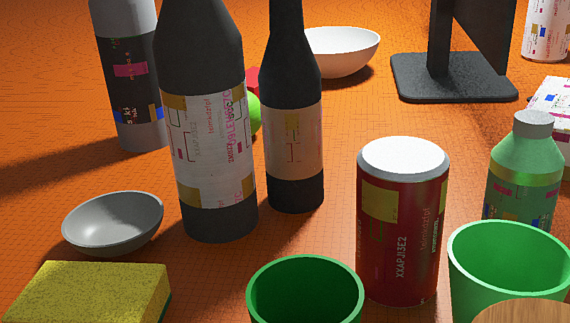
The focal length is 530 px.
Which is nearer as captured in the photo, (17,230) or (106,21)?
(17,230)

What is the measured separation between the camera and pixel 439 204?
375mm

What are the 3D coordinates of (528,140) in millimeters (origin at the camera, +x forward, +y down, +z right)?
(426, -17, 195)

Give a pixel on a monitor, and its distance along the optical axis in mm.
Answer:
(465, 67), 869 mm

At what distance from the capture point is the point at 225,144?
457 millimetres

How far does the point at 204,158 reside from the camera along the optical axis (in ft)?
1.504

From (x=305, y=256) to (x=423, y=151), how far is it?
0.395 ft

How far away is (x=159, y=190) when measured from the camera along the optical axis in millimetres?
595

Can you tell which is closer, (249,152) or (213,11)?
(213,11)

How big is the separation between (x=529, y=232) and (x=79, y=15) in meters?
1.378

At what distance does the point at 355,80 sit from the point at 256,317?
63.3 centimetres

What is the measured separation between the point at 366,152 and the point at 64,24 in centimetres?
120.5

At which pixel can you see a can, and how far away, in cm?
(400, 219), 37.1 cm

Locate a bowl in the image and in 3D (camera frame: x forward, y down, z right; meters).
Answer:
(341, 44), at (0.960, -0.212, 0.103)

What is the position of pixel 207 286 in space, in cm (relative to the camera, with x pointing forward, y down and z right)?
(45.0, 10.6, -6.6)

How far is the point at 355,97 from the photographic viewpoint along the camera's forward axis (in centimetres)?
80.5

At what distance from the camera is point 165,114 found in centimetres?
46.0

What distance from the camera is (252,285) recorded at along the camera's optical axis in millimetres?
315

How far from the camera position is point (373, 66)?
92.8 cm

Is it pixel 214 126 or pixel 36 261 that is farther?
pixel 36 261
